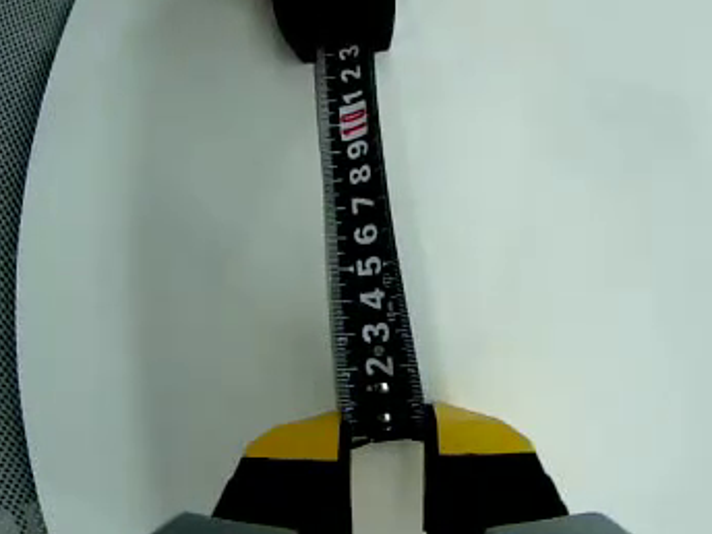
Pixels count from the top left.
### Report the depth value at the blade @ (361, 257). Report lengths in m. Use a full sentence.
The distance between the lens and the blade @ (361, 257) is 0.133 m.

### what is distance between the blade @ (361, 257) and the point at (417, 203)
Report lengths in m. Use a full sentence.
Going straight from the blade @ (361, 257) to the point at (417, 203) covers 0.028 m.

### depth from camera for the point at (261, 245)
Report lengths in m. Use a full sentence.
Relative to the camera, the point at (261, 245) sits at a depth of 0.150 m.

